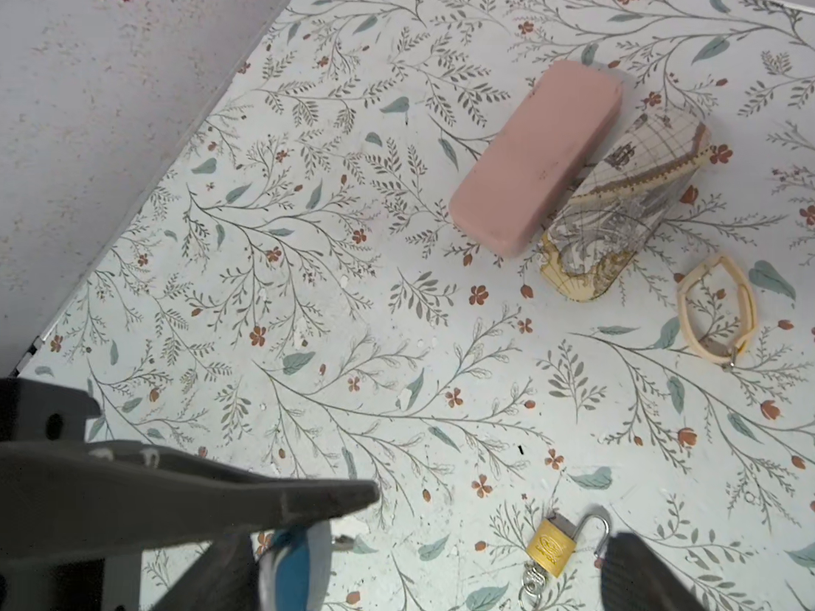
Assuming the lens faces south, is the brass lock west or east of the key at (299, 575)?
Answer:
West.
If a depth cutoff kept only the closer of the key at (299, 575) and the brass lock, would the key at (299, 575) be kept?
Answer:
Yes.
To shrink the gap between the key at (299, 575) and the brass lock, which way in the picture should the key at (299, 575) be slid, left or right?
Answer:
Right.
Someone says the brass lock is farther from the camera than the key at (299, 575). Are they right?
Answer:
Yes.
